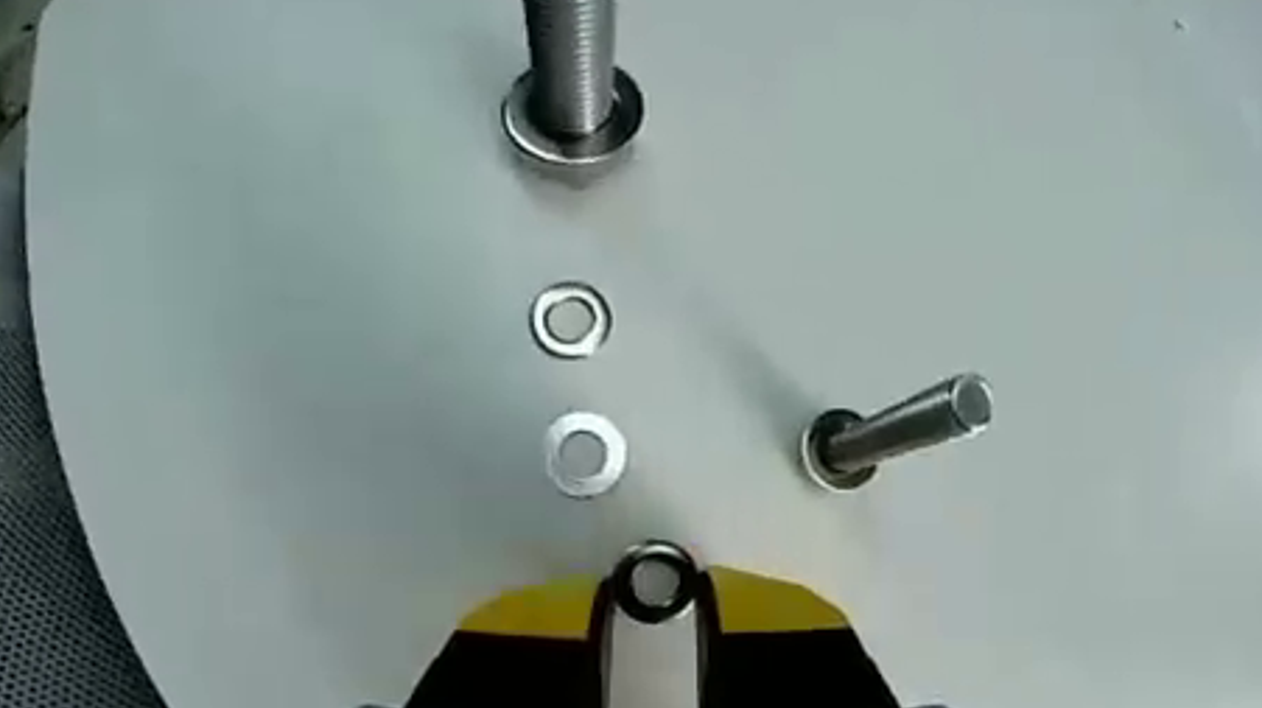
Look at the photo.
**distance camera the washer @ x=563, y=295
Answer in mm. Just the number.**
142

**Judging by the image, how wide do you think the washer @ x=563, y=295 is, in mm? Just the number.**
19

